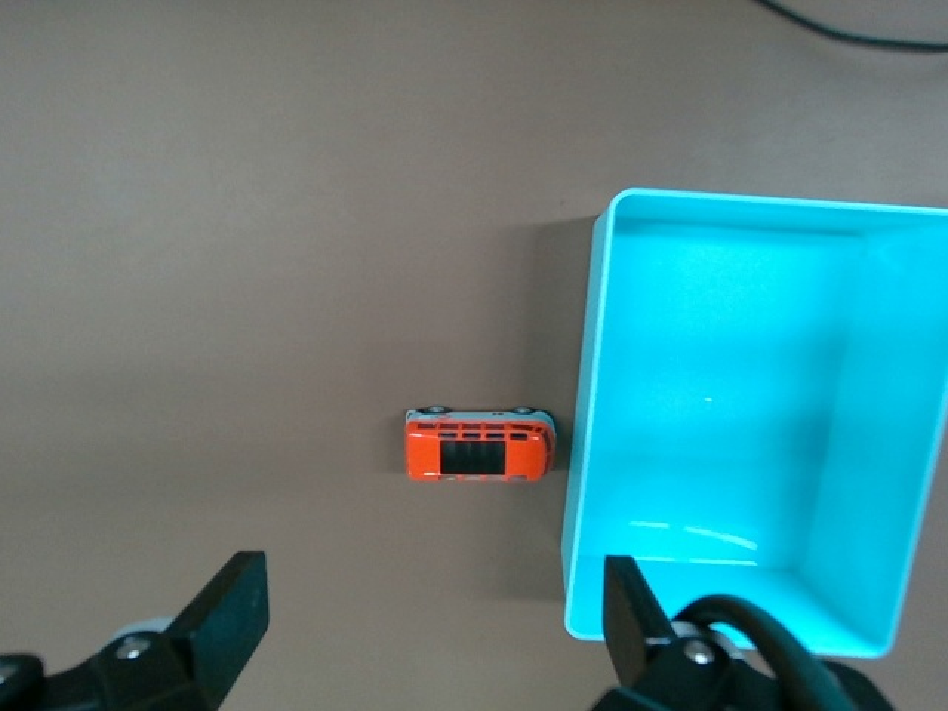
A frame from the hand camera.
Input: If the camera turned toward the blue box seen at (765, 369) and badly overshot, from which edge of the view would the blue box seen at (765, 369) leave, right or left?
1) right 2) left
Output: 2
Input: Which way does the blue box seen at (765, 369) travel if it's shoved inward, toward the photo's middle, left or right?
1) right 2) left
Output: 2
